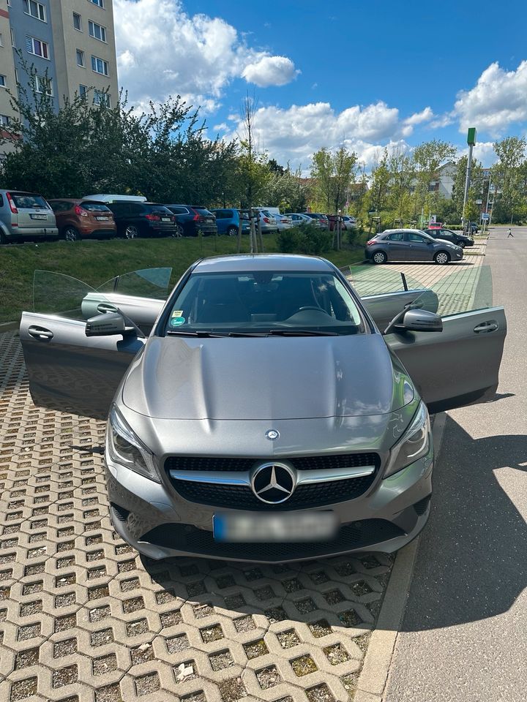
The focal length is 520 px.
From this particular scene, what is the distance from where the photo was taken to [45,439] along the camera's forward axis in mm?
4691

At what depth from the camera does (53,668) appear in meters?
2.26

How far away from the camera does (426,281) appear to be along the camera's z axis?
1688 cm

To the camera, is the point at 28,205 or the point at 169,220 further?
the point at 169,220

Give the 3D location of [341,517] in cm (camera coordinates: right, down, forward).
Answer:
(36, 78, 244)

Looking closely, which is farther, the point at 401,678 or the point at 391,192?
the point at 391,192

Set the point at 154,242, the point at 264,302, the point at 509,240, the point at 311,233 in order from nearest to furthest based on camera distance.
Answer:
the point at 264,302, the point at 154,242, the point at 311,233, the point at 509,240

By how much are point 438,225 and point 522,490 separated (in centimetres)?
4966

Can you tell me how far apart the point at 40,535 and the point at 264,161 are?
3466 cm

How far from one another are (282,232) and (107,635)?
20544mm

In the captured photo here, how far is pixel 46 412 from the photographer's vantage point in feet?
17.6

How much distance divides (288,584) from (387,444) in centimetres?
97

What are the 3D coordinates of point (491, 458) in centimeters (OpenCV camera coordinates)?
(186, 88, 424)

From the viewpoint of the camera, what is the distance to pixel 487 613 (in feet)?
8.39

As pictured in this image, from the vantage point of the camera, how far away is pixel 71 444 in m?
4.59

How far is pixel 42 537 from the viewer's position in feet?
10.5

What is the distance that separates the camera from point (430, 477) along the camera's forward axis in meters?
2.74

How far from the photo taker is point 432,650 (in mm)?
2342

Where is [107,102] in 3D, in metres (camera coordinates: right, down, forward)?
(-9.09, -14.49, 30.31)

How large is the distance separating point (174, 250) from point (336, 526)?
17.5 m

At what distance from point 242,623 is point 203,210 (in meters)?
23.8

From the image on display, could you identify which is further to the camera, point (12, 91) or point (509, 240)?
point (509, 240)

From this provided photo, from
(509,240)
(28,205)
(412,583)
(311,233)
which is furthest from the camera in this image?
(509,240)
